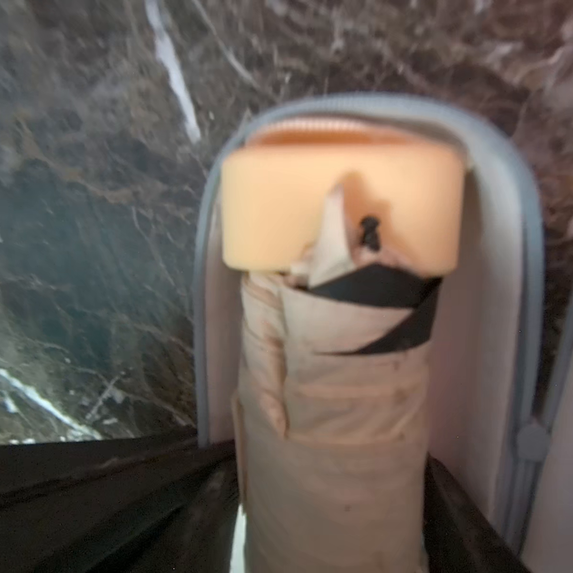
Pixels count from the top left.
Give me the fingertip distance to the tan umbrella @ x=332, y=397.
I'd put it at 4.5 cm.
